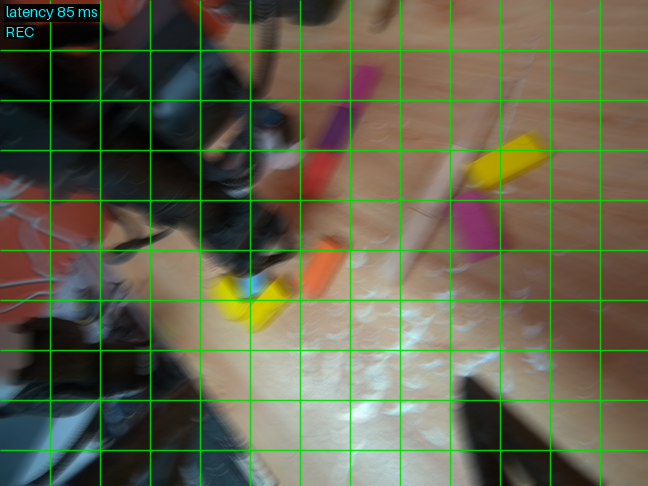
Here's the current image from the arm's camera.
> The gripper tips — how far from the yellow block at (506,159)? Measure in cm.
26.6 cm
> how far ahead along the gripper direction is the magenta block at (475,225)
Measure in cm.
17.2 cm
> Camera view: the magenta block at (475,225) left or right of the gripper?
Right
